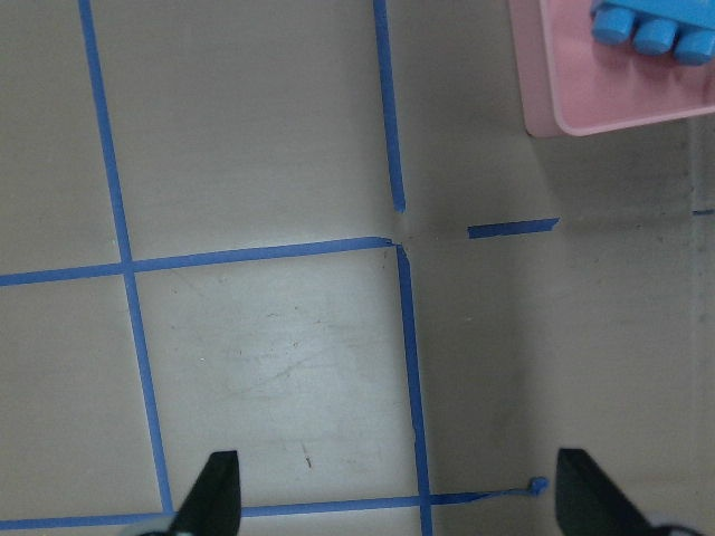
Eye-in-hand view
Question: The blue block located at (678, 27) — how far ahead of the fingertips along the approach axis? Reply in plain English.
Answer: Measured along the approach axis, the fingertips are short of the blue block located at (678, 27) by 18.3 centimetres.

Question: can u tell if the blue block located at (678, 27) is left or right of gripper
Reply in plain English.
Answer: The blue block located at (678, 27) is positioned to the gripper's right.

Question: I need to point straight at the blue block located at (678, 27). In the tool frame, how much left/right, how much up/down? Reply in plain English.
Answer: Aligning the claw with the blue block located at (678, 27) in the gripper frame takes 18.8 centimetres to the right and 19.2 centimetres up.

